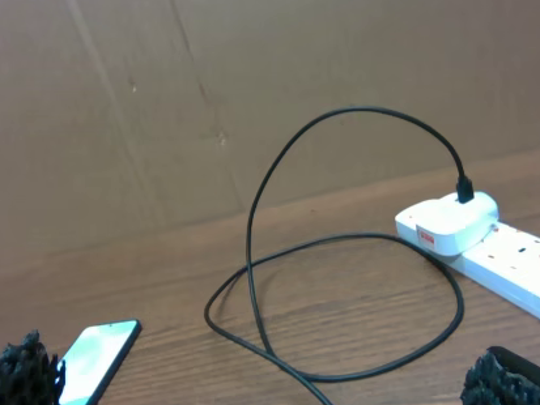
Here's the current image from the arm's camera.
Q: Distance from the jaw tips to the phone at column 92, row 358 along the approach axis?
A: Measured along the approach axis, the fingertips are short of the phone at column 92, row 358 by 25.4 centimetres.
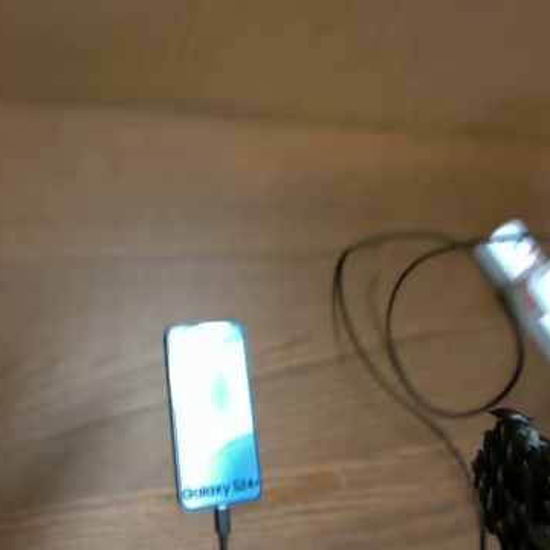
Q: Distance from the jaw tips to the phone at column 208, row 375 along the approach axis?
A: Measured along the approach axis, the fingertips are short of the phone at column 208, row 375 by 29.9 centimetres.
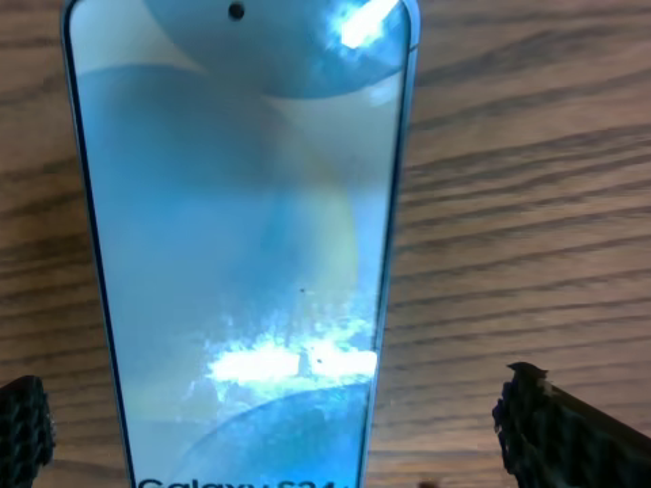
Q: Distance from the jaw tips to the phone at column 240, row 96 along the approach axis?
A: Measured along the approach axis, the fingertips are short of the phone at column 240, row 96 by 2.9 centimetres.
